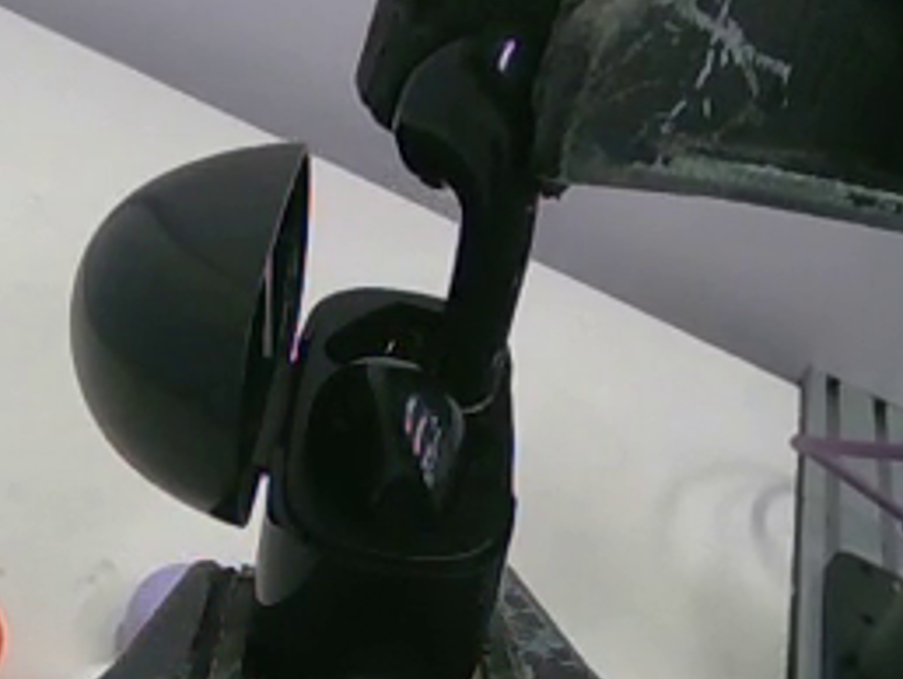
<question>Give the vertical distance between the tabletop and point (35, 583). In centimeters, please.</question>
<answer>0.0 cm</answer>
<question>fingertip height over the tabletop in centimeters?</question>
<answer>19.9 cm</answer>
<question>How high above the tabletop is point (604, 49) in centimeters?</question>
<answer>26.5 cm</answer>
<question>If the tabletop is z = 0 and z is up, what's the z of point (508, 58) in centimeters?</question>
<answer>26.1 cm</answer>
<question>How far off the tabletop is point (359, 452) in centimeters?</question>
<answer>23.3 cm</answer>
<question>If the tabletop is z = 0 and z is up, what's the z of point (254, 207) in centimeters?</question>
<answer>24.3 cm</answer>
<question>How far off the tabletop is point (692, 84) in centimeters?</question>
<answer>26.3 cm</answer>
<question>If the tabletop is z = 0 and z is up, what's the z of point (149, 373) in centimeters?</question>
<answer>23.3 cm</answer>
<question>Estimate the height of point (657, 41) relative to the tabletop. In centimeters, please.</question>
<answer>26.6 cm</answer>
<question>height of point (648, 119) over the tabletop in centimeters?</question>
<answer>26.0 cm</answer>
